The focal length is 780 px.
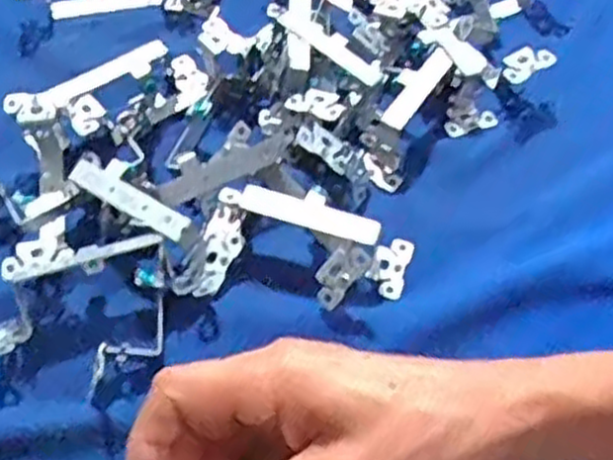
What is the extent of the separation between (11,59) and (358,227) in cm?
24.4

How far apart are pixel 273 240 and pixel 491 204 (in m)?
0.130

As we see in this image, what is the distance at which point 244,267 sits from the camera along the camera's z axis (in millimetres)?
396

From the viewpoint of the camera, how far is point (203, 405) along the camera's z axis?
28.7cm

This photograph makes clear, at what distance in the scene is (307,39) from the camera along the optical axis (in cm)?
44.1

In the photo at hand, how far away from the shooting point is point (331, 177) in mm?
420

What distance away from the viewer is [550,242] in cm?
43.7

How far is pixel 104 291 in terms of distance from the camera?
1.274 ft

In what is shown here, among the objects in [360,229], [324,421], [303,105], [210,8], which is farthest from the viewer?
[210,8]

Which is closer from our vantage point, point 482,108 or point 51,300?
point 51,300

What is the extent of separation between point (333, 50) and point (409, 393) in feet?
0.711

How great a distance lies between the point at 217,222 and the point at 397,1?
17.1 cm

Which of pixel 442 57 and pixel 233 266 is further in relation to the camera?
pixel 442 57

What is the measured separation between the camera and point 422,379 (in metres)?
0.300

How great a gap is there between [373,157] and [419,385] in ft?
0.562

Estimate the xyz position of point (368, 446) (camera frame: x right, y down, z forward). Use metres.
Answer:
(0.022, 0.078, 0.281)

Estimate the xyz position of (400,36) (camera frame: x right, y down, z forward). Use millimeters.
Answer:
(55, -112, 456)

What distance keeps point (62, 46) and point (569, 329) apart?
33.9 cm

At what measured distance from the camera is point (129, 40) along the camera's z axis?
0.482 m

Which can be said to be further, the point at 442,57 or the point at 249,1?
the point at 249,1

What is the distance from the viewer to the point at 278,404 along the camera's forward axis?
284mm

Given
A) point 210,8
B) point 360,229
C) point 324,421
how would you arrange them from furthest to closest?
point 210,8
point 360,229
point 324,421

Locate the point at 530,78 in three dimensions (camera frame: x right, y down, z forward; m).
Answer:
(0.130, -0.088, 0.459)
